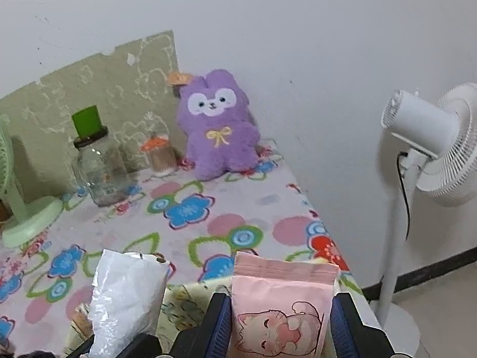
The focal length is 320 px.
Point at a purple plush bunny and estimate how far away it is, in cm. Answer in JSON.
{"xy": [213, 108], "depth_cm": 53.5}
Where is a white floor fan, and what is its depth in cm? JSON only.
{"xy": [458, 138], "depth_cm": 55.9}
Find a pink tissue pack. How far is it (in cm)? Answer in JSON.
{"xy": [281, 302], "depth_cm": 11.8}
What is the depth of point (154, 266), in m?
0.140
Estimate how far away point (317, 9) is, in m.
0.557
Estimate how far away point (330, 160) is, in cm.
76.7
